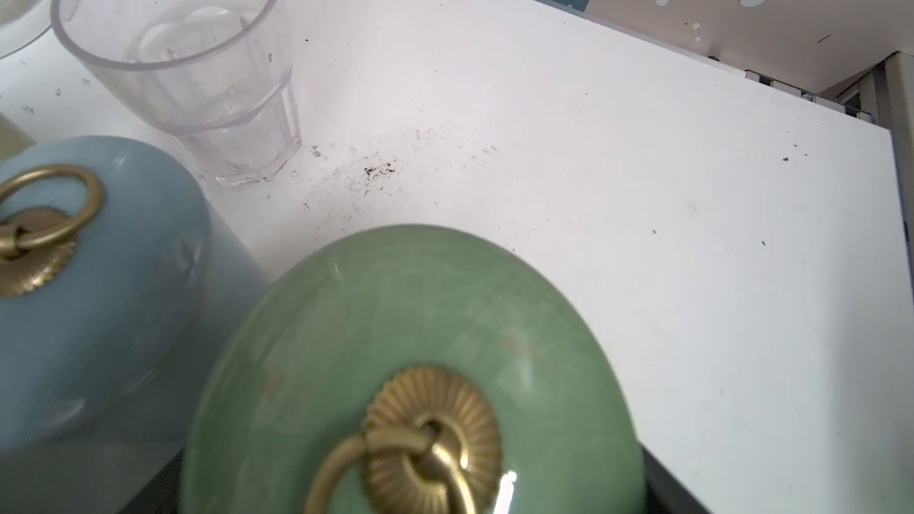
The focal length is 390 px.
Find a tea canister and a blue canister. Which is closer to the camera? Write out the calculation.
Tea canister: pixel (413, 417), depth: about 6.3 cm
Blue canister: pixel (63, 298), depth: about 9.0 cm
Depths: 6.3 < 9.0
Closer to the camera: tea canister
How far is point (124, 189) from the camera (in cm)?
10.4
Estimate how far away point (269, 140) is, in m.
0.192
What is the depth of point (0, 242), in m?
0.088
